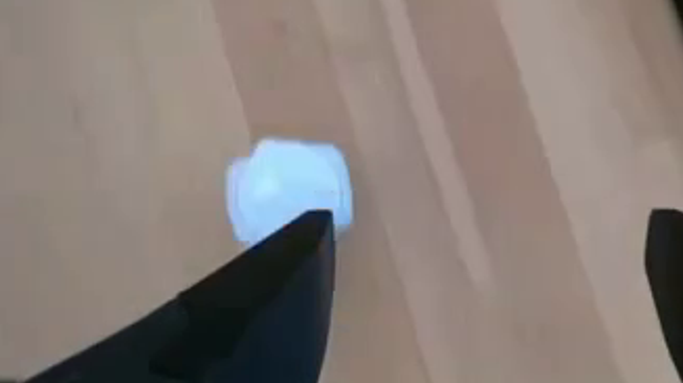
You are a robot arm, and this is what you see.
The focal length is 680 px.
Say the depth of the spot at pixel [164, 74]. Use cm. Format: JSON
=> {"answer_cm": 33.7}
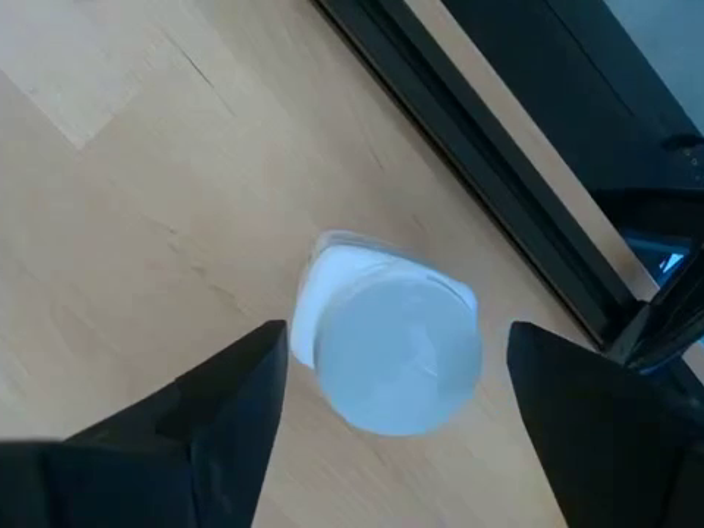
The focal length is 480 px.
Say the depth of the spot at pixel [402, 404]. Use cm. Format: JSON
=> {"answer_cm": 11.0}
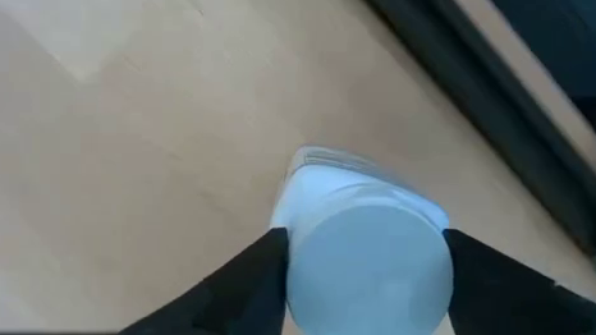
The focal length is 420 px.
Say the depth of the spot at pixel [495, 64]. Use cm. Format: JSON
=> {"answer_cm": 14.4}
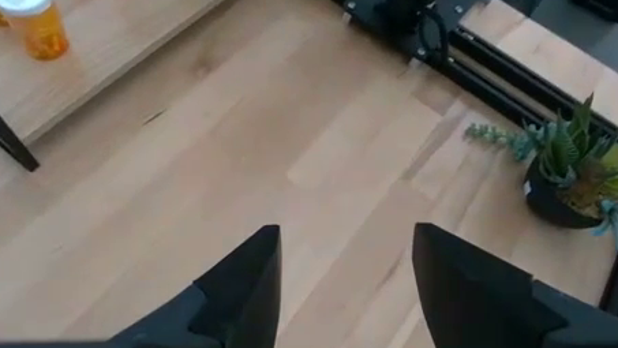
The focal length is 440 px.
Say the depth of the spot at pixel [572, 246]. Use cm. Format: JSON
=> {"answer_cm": 47.7}
